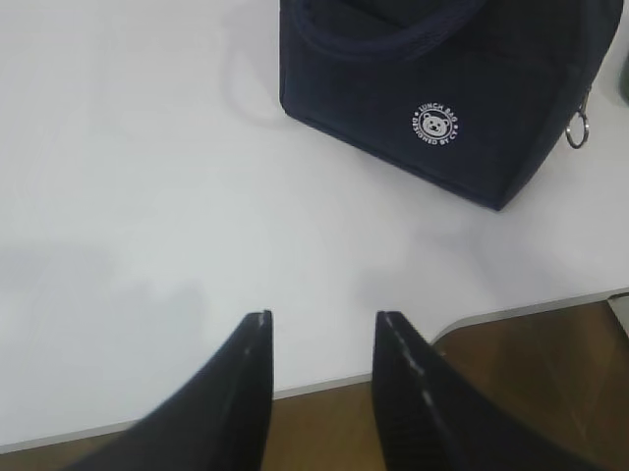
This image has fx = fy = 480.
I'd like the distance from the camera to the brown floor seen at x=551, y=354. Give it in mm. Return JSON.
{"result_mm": 295}
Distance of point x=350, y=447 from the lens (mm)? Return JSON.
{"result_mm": 265}
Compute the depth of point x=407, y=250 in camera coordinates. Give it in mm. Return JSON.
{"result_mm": 332}
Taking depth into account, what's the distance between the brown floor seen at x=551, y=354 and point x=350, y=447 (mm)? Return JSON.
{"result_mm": 135}
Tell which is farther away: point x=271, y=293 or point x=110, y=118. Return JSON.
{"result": "point x=110, y=118"}
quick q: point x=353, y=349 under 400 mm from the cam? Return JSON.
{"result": true}
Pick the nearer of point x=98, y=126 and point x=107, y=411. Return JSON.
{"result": "point x=107, y=411"}
